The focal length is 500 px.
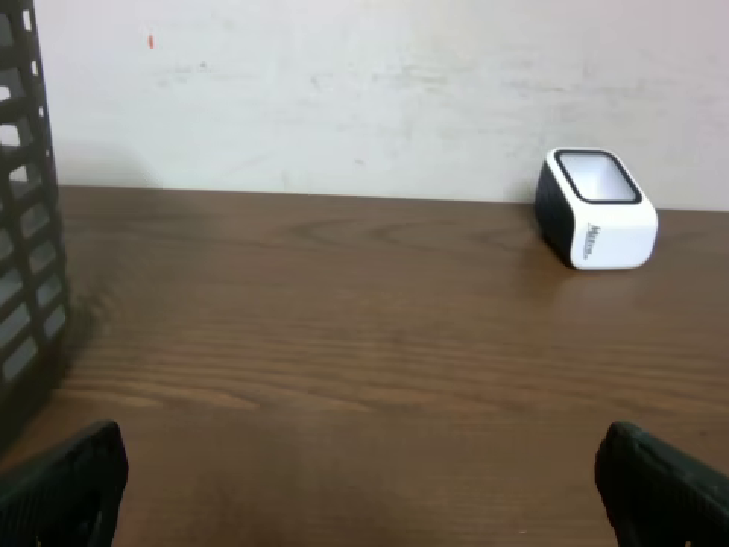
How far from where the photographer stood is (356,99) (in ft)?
1.846

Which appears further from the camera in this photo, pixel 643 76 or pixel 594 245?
pixel 643 76

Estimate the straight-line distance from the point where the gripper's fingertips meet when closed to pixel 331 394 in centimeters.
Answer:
24.5

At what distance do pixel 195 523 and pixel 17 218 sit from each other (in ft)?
0.594

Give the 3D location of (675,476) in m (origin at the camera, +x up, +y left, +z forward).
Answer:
(-0.030, -0.046, 0.073)

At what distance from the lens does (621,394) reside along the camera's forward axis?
345 millimetres

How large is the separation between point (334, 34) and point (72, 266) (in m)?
0.354

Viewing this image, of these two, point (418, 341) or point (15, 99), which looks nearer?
point (15, 99)

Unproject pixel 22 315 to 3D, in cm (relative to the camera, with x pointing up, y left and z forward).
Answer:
(-2.3, 19.0, 26.9)

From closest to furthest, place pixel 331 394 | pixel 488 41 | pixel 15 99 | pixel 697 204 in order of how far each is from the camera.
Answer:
pixel 15 99 < pixel 331 394 < pixel 488 41 < pixel 697 204

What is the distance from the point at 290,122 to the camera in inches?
22.60

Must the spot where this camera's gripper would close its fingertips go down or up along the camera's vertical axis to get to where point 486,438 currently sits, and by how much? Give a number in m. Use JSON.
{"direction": "down", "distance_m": 0.069}

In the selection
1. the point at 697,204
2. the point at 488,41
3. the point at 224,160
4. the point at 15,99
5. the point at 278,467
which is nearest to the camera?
the point at 15,99

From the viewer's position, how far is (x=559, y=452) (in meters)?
0.302

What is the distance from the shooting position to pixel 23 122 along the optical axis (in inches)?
9.72

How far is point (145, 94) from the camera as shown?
0.554m

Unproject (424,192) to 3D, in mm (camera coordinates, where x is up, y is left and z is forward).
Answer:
(103, -76, 624)

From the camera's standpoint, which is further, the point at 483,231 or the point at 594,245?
the point at 483,231

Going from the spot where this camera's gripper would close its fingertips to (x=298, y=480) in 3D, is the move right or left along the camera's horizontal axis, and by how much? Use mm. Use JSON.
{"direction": "left", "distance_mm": 36}

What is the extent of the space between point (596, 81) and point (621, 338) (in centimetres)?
31.9

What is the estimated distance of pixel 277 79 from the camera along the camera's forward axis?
55.0cm

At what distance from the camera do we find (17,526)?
6.7 cm

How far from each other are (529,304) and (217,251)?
29.9 centimetres

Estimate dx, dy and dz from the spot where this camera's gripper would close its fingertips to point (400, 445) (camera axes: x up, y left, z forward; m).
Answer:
(-0.071, -0.023, 0.205)

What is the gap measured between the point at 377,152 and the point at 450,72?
12.1 centimetres

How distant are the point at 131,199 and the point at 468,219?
39.8 centimetres

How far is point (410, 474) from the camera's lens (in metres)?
0.285
